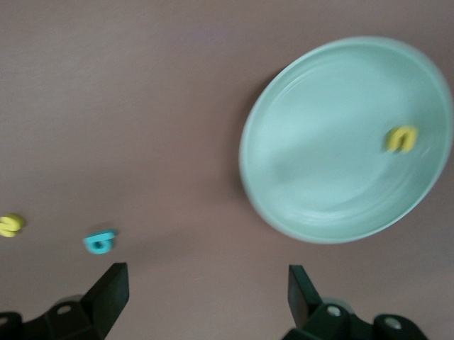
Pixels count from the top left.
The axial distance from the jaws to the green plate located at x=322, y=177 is 12.9 centimetres.
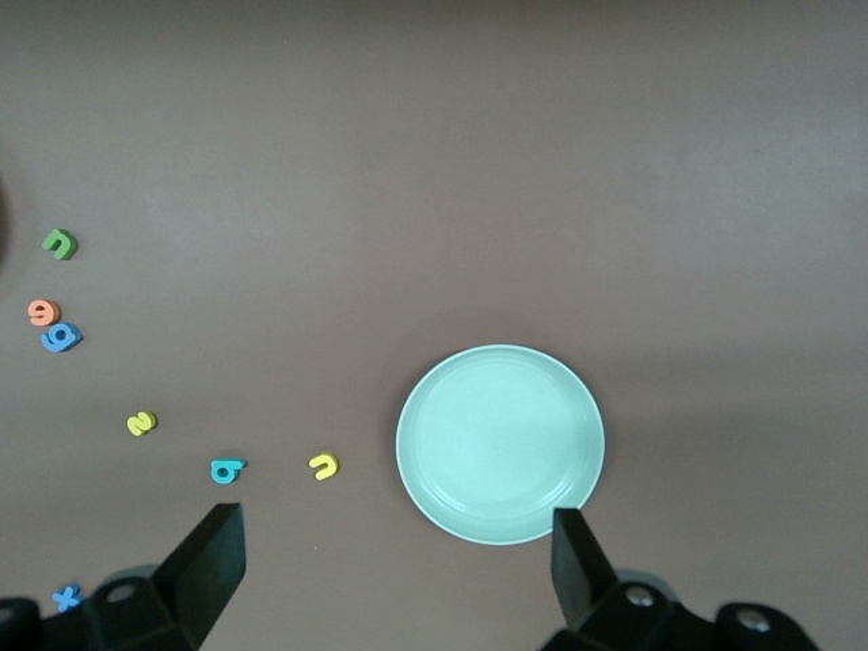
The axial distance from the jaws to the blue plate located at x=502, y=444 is 34.6 centimetres.
